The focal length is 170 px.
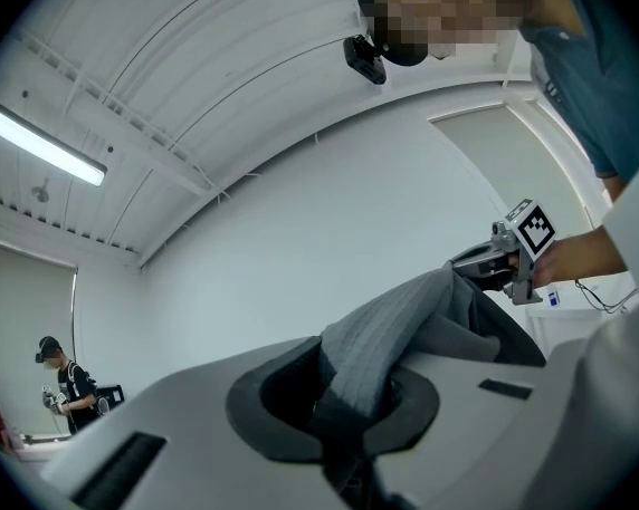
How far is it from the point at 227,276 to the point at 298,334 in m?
0.77

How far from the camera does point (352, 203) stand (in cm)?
107.9

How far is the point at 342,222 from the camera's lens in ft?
3.53

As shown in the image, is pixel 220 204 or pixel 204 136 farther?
pixel 220 204

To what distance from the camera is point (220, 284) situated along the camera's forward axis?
1.32 meters

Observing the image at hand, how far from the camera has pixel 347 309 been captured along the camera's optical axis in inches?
37.83

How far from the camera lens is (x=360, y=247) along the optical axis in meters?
1.01

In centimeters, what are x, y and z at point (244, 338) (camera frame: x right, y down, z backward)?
(-57.0, 63.8, -115.1)

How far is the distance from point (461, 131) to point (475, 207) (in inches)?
35.24

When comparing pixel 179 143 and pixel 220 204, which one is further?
pixel 220 204

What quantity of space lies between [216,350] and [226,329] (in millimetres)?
247

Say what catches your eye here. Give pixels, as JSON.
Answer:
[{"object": "cloth", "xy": [391, 324]}]

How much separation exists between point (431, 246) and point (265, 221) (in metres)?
1.18

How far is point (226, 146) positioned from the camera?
1210mm

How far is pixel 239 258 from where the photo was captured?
130.6 cm

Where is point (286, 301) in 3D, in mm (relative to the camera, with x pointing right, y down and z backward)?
(-221, 316, -1104)

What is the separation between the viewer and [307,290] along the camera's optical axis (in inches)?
42.18
